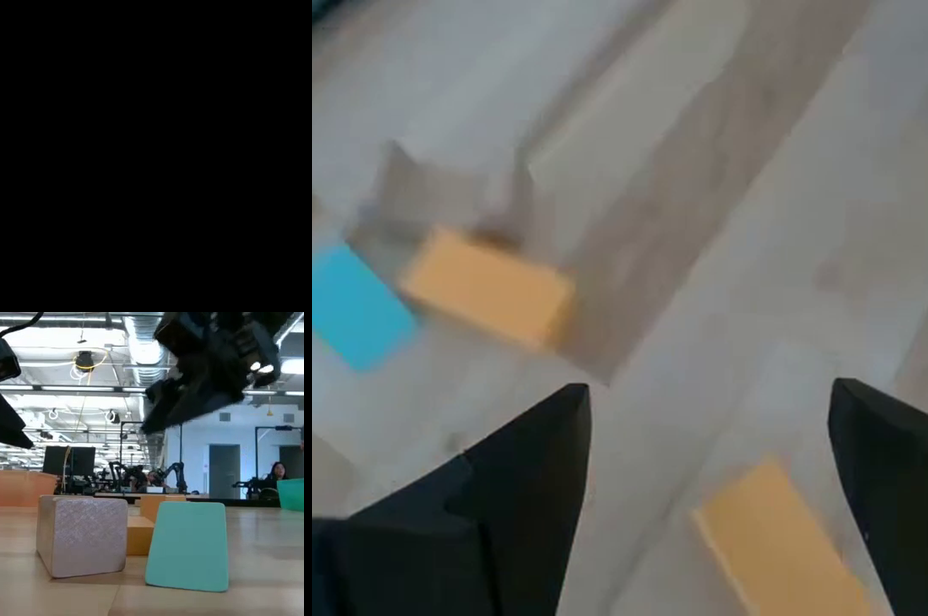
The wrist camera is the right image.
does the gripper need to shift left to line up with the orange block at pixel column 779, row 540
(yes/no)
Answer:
No.
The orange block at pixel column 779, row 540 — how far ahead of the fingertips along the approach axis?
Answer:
In the gripper's forward direction, the gap from the tips to the orange block at pixel column 779, row 540 measures 0.030 m.
